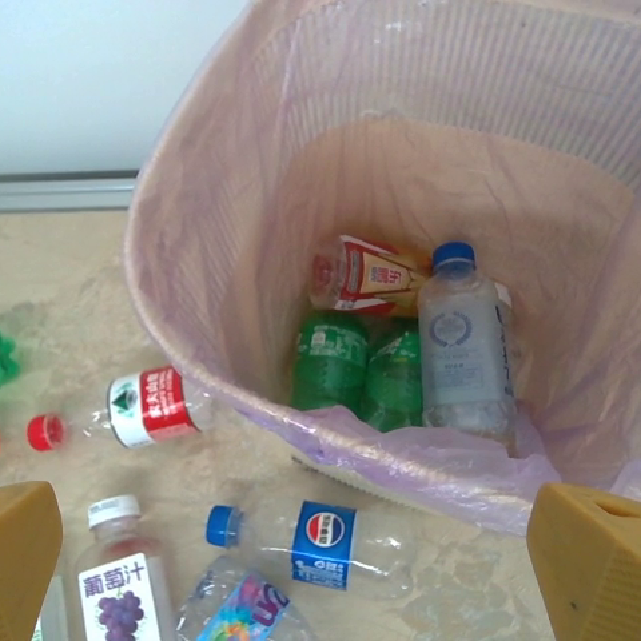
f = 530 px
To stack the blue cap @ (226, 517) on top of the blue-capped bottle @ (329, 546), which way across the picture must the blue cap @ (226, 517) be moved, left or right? right
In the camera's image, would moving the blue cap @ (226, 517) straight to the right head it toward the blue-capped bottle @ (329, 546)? yes
